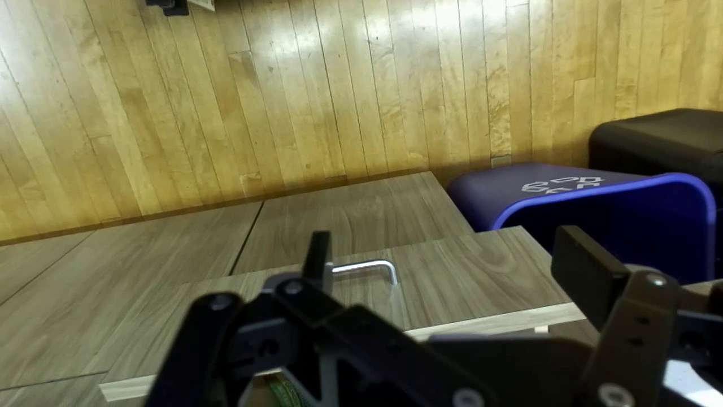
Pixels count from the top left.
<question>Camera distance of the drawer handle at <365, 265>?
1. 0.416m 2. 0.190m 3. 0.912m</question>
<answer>1</answer>
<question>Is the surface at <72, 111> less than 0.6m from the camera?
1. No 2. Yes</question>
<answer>1</answer>
